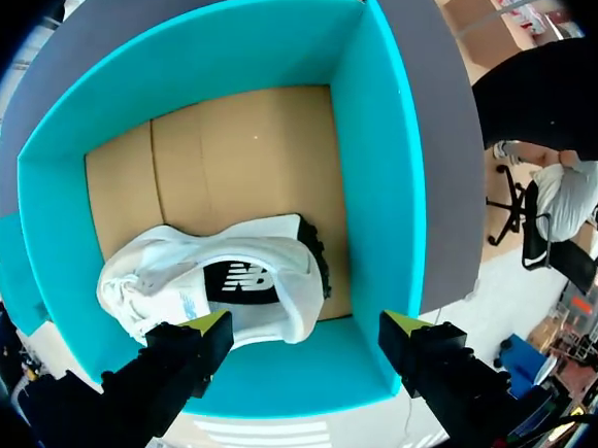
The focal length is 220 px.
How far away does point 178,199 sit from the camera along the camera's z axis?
22.0cm

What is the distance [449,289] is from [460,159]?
0.663 ft

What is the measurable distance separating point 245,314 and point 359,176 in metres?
0.159

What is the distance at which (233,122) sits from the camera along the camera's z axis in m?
0.206

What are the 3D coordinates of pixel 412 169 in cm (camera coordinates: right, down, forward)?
(5.5, -2.7, 9.3)

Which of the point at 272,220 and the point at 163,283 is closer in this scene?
the point at 163,283

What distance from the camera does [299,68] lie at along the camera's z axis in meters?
0.162

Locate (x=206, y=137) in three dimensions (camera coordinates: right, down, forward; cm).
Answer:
(-10.0, -9.4, 20.8)

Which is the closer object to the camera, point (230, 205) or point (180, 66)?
point (180, 66)

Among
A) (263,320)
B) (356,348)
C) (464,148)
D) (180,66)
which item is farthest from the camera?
(464,148)

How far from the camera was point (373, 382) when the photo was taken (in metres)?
0.151

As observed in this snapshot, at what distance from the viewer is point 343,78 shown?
0.501ft

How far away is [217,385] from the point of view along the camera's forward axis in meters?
0.155

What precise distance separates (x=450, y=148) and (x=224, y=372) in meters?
0.379

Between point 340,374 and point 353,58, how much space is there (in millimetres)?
267

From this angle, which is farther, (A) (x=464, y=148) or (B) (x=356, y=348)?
(A) (x=464, y=148)

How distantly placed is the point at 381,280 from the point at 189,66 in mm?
226

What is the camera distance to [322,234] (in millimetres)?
237

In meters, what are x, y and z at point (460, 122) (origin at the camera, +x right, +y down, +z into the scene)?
(0.225, -0.147, 0.220)

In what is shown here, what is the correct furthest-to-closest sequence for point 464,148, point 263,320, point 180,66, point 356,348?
point 464,148 > point 356,348 > point 263,320 > point 180,66

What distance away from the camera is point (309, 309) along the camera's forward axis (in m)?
0.133

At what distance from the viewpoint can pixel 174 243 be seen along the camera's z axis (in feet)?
0.595
